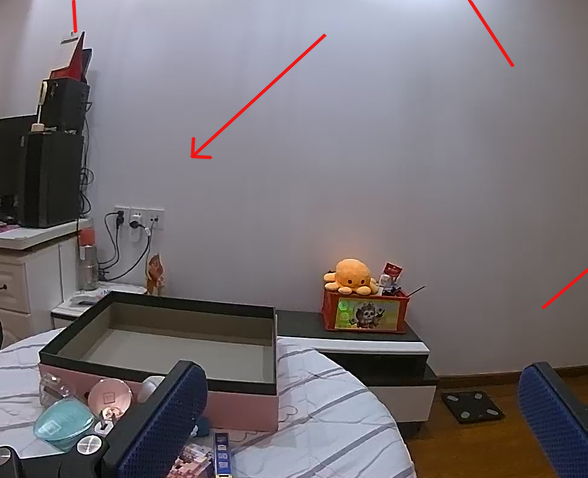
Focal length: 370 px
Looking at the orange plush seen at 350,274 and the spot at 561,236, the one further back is the spot at 561,236.
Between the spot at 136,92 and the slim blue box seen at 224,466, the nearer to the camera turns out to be the slim blue box seen at 224,466.
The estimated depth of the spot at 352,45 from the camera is 147 cm.
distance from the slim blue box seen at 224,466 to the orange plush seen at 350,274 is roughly 116 cm
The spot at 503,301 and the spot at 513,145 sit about 80 cm from each other.
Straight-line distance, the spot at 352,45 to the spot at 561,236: 145 cm.
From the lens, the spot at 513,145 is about 155 cm away.
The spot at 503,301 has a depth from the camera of 167 cm.
